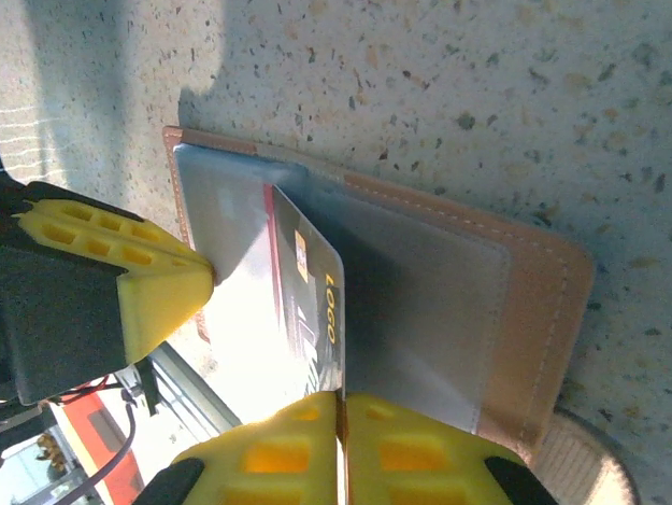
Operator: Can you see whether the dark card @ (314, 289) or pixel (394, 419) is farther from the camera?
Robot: the dark card @ (314, 289)
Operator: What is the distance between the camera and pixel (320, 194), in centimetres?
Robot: about 11.3 cm
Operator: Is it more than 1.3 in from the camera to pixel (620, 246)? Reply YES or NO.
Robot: YES
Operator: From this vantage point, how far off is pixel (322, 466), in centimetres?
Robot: about 6.1 cm
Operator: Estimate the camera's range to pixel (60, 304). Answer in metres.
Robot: about 0.124 m
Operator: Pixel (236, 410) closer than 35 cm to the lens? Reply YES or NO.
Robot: YES
